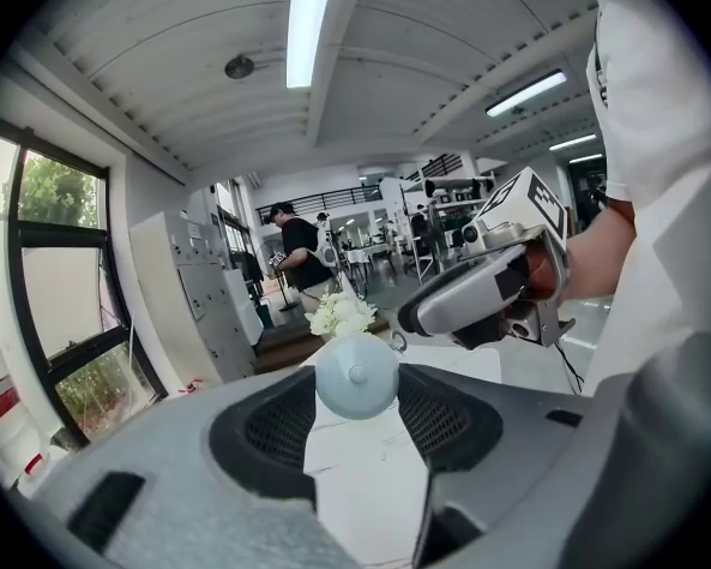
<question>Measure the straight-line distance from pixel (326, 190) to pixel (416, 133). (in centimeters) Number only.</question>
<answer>297.9</answer>
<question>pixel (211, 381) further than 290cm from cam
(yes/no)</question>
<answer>no</answer>
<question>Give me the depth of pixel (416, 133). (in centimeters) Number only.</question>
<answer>261.3</answer>
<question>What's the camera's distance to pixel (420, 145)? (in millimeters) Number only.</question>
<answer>2751</answer>
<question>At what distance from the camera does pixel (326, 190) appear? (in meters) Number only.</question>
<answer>4.857</answer>
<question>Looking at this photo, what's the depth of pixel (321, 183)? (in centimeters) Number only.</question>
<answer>478.6</answer>
